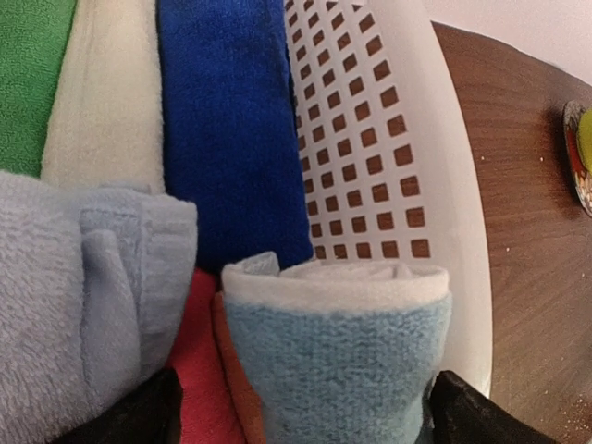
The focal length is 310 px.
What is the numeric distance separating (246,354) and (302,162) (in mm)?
96

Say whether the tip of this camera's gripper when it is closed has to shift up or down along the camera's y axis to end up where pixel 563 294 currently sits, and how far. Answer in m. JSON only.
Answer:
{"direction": "down", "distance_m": 0.022}

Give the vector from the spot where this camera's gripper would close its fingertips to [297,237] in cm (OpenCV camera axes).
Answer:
(-0.4, -5.1, 3.0)

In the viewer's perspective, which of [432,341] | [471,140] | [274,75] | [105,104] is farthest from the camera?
[471,140]

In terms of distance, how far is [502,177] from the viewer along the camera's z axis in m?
0.238

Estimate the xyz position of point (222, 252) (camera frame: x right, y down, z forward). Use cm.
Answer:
(-2.9, 0.7, 10.7)

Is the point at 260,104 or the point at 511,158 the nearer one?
the point at 260,104

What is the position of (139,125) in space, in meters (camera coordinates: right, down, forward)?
(-0.057, -0.037, 0.093)

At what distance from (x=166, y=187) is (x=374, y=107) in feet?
0.258

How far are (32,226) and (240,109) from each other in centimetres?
7.9

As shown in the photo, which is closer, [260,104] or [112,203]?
[112,203]

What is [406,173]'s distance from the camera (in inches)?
3.78

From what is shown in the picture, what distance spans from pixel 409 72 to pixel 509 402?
0.330 metres

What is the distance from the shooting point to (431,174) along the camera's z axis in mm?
89

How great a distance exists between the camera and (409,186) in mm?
96

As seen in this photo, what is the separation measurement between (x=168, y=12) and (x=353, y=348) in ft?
0.469

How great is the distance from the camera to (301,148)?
14.2 centimetres

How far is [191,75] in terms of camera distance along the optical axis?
4.04 inches

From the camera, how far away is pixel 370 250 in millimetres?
116

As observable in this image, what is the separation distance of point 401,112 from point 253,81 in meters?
0.055

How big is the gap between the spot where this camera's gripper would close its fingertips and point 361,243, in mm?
59

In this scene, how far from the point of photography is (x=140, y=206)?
7.3cm

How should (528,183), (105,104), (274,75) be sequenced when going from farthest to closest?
1. (528,183)
2. (274,75)
3. (105,104)

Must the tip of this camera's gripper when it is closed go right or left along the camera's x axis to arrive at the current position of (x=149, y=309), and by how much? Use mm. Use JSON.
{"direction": "left", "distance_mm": 42}

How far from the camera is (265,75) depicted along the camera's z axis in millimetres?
109

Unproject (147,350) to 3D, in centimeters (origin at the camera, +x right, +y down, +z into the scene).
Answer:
(-4.4, 3.3, 7.5)

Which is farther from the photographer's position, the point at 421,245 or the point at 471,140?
the point at 471,140
